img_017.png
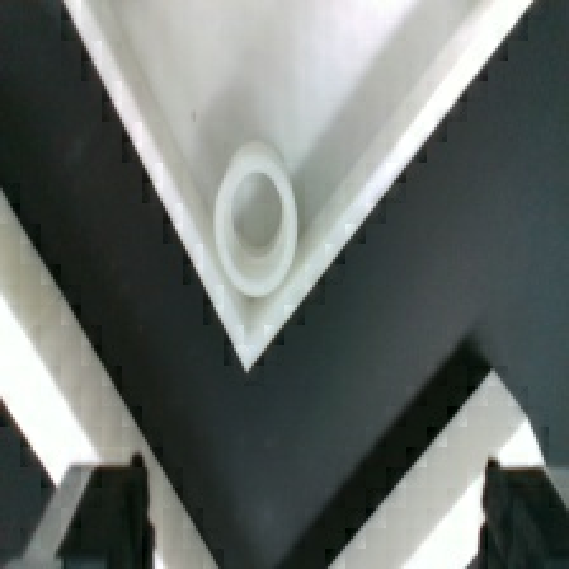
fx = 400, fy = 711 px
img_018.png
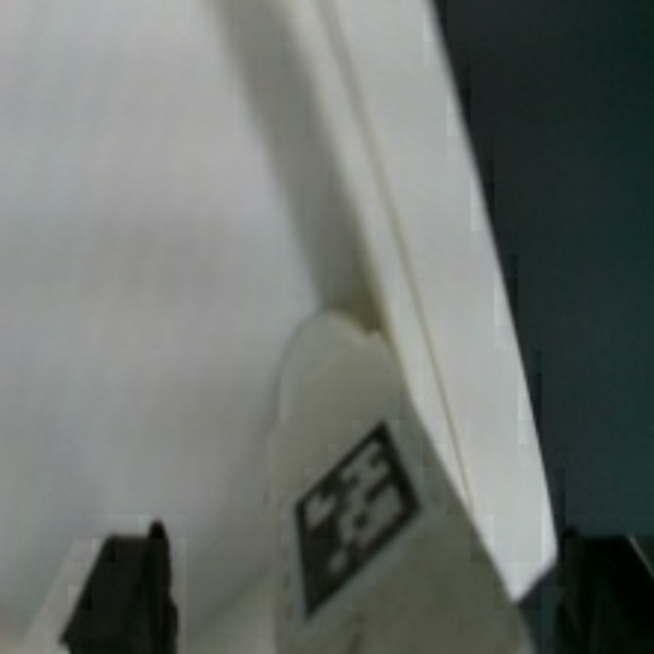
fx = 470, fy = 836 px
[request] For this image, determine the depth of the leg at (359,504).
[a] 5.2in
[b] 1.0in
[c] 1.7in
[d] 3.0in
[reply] d
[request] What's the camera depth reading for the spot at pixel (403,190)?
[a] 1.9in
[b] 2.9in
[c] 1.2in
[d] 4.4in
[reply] d
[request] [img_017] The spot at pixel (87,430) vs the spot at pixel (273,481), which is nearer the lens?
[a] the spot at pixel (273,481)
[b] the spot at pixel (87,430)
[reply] b
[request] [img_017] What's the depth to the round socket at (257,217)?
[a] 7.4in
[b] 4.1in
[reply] a
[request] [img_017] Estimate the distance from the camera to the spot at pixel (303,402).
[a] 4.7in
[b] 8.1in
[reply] b
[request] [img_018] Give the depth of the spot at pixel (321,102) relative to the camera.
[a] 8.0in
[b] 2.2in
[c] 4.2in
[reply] c
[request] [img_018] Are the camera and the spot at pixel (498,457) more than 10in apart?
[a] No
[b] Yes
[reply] a
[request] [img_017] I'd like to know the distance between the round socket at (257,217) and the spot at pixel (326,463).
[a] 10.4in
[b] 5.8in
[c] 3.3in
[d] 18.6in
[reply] c
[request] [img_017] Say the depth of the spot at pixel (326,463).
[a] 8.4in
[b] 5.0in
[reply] a
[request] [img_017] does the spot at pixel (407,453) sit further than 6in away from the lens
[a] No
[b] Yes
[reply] b
